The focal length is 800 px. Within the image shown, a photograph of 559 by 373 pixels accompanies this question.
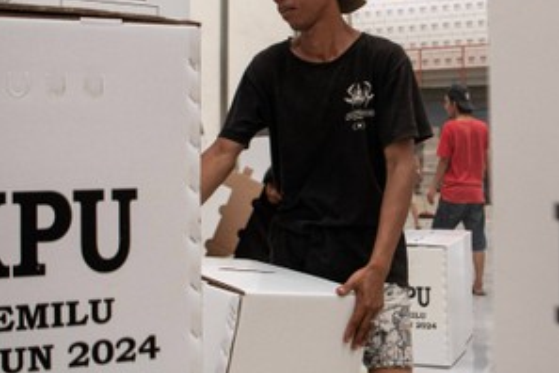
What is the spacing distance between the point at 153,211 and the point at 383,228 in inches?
29.5

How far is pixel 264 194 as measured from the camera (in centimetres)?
198

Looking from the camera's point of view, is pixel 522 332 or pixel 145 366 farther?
pixel 145 366

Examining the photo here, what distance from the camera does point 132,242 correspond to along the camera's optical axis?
977mm

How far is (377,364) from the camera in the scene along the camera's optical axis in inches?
66.2

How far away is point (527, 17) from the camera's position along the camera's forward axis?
1.97ft

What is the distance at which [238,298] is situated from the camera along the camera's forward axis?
1.52 meters

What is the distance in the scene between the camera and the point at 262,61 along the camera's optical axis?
1864mm

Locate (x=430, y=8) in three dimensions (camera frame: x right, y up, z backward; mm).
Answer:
(1745, 2062, -9069)

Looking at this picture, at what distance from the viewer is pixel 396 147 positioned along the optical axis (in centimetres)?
168

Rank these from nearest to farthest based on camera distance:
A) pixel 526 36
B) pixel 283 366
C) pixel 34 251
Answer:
1. pixel 526 36
2. pixel 34 251
3. pixel 283 366

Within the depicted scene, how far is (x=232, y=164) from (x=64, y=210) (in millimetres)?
911

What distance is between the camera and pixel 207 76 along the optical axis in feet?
21.6

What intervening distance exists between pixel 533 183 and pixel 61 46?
57 centimetres

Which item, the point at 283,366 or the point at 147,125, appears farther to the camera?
the point at 283,366

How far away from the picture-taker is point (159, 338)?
99 centimetres

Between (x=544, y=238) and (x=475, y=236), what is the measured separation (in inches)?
210

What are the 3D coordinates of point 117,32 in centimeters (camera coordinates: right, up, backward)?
(-19, 18, -95)

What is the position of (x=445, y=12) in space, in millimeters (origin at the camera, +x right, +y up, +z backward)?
(1907, 2004, -8995)

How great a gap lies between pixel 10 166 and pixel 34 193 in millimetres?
40

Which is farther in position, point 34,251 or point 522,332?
point 34,251

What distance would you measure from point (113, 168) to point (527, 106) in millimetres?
531

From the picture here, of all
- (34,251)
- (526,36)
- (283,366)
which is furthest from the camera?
(283,366)
